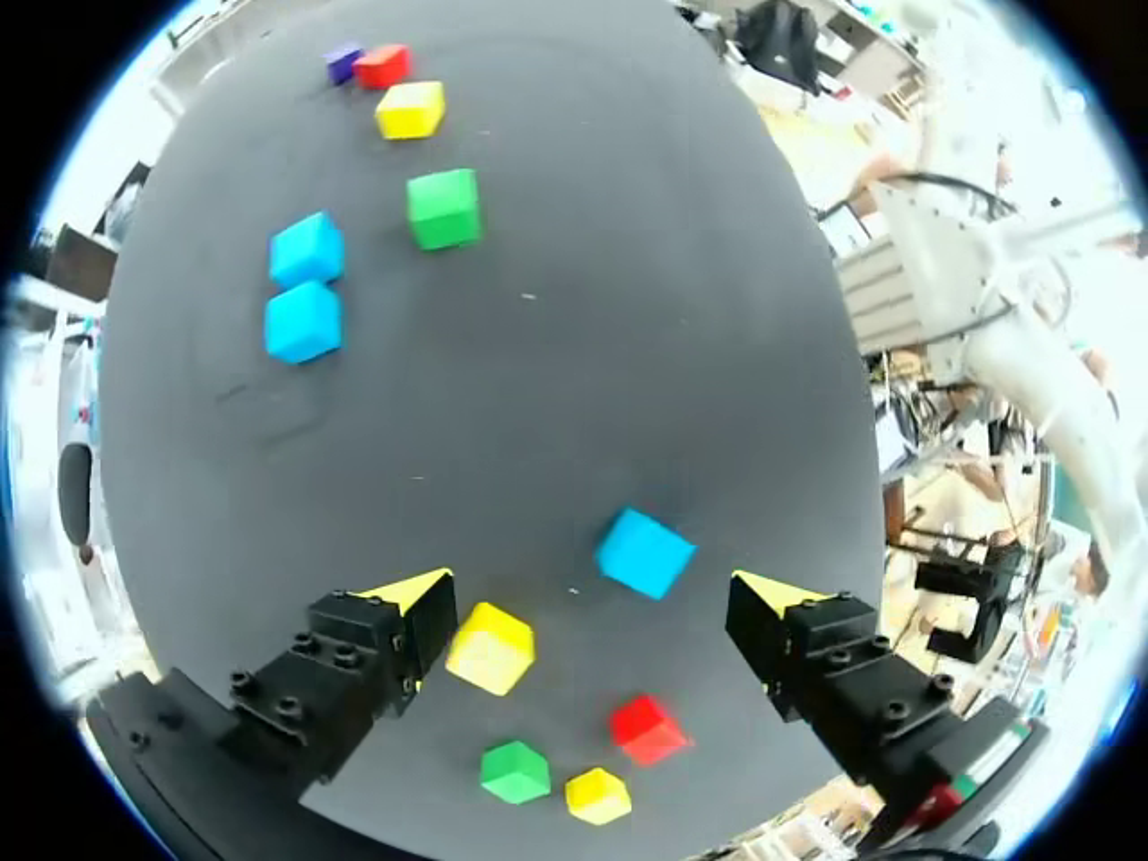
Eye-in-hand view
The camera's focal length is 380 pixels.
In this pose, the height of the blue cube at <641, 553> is 31 mm.
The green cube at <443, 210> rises 31 mm from the tabletop.
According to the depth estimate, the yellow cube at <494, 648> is 146 mm from the camera.
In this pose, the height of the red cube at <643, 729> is 30 mm.
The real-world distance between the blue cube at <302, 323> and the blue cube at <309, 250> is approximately 40 mm.
